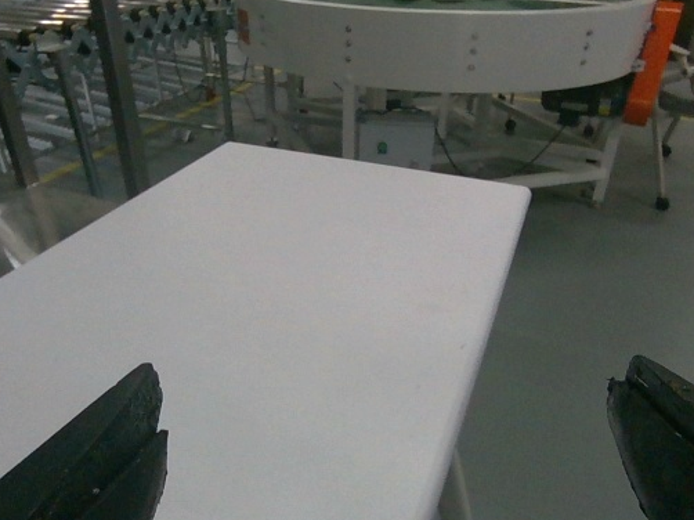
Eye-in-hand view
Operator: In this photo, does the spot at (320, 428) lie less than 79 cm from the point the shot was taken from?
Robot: yes
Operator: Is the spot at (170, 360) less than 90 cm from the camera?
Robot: yes
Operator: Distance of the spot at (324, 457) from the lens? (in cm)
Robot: 39.6 cm
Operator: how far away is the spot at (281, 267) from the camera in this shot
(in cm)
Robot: 61.4 cm
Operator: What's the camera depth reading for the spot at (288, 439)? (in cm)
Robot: 41.0 cm
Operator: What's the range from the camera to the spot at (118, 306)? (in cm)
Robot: 55.1 cm
